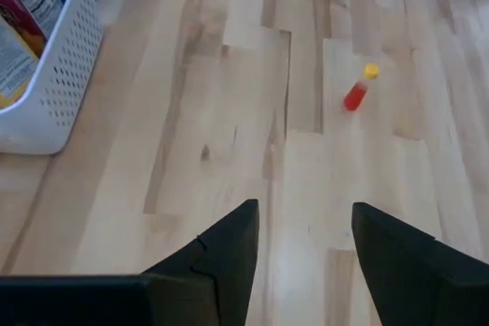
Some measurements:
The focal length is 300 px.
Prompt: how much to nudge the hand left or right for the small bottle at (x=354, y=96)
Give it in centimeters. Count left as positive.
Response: -7.7

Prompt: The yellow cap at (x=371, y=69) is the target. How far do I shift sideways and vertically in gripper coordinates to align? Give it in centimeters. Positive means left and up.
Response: [-8.7, 3.6]

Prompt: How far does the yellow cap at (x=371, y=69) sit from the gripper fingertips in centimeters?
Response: 25.6

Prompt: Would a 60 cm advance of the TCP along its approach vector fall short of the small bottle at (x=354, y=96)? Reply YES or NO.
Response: NO

